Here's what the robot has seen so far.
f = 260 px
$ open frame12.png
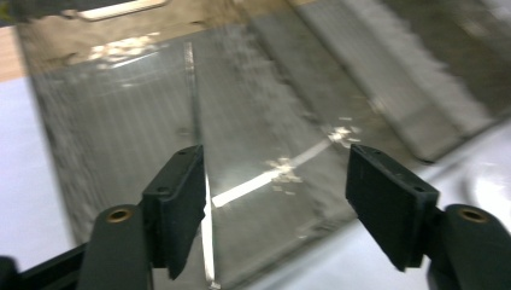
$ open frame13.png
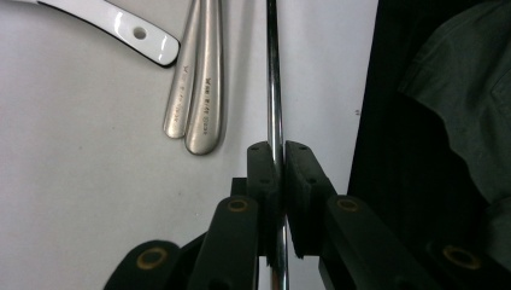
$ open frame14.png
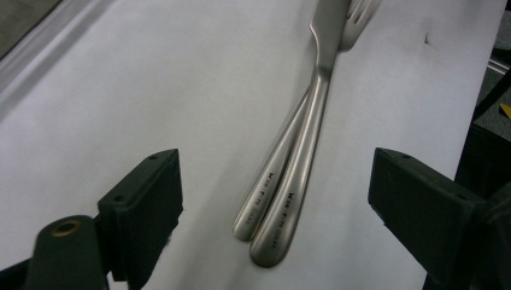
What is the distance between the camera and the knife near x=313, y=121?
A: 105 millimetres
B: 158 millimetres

B

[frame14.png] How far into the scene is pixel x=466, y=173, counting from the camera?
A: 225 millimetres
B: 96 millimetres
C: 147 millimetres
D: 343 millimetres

A

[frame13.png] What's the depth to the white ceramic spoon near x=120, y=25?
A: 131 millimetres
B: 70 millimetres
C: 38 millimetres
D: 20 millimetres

A

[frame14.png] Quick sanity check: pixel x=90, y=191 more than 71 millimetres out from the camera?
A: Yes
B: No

A

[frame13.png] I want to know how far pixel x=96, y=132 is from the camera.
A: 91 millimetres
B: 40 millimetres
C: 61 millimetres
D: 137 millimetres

D

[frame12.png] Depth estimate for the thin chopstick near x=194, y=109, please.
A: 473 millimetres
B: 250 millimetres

B

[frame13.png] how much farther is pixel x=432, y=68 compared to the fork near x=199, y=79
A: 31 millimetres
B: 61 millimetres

B

